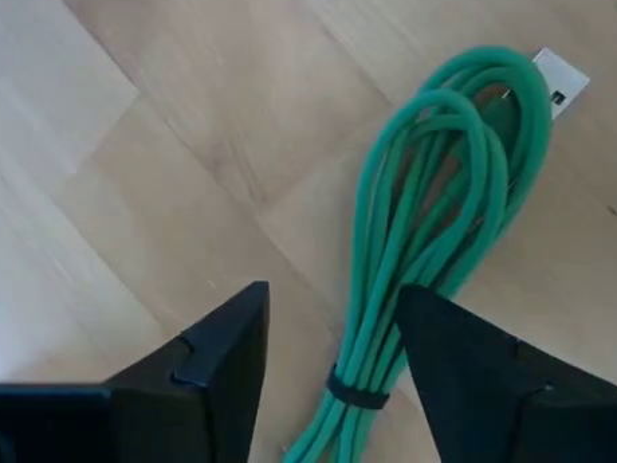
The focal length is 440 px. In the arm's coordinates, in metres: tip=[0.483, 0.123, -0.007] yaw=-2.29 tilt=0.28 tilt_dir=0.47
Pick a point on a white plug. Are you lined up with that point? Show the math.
White plug: at (561, 83)
Where the gripper would land: (335, 301)
Gap right in the picture ≈ 0.042 m
Gap up in the picture ≈ 0.052 m
Picture right, in the arm's axes = (cos(yaw), sin(yaw)) = (cos(-2.29), sin(-2.29)) = (-0.659, -0.752)
Picture up, in the arm's axes = (-sin(yaw), cos(yaw)) = (0.752, -0.659)
Move = gap right × picture right + gap up × picture up = 0.042 × (-0.659, -0.752) + 0.052 × (0.752, -0.659) = (0.011, -0.066) m
Target = tip + move = (0.483, 0.123) + (0.011, -0.066) = (0.494, 0.057) m
Length of the move = √(0.011² + (-0.066)²) = 0.067 m
Lined up (within 0.02 m)? 0.067 ≥ 0.02, so no
